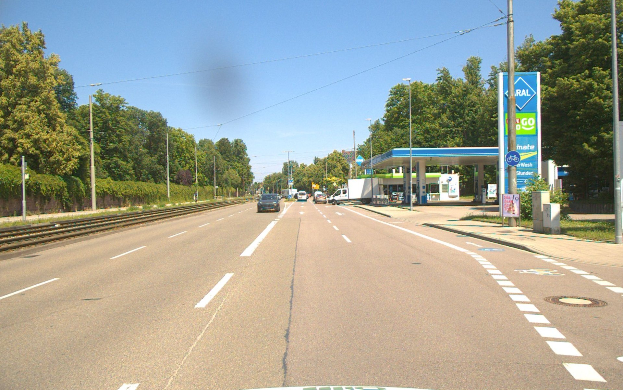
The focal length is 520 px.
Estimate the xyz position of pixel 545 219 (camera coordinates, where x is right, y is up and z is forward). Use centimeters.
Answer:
(800, -91, 1829)

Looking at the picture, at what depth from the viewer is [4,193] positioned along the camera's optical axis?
117 feet

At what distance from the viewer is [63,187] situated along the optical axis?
44.6 metres

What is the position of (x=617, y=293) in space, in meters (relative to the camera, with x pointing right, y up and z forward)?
(4.66, -1.51, 8.11)

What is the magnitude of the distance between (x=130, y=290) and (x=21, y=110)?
41167 mm

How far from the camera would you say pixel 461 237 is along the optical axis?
18.8 m

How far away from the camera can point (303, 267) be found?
10620 mm

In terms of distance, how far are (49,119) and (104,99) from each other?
19619mm

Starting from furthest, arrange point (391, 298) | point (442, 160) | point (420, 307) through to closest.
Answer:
1. point (442, 160)
2. point (391, 298)
3. point (420, 307)

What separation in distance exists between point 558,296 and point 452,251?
633cm

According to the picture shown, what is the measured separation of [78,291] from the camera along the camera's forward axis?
8.26 meters

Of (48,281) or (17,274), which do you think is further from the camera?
(17,274)

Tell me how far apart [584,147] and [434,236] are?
68.0 feet

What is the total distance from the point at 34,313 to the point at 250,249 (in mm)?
7661

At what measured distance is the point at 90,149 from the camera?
5881 centimetres

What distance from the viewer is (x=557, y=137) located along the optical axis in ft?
128

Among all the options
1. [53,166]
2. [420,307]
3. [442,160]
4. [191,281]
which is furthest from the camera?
[442,160]

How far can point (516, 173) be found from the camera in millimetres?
25426

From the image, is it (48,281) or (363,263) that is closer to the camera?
(48,281)

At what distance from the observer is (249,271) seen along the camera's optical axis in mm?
10172

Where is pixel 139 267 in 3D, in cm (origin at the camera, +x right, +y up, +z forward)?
(-373, -151, 1100)

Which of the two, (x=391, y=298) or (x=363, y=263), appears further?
(x=363, y=263)

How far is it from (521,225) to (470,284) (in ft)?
43.6
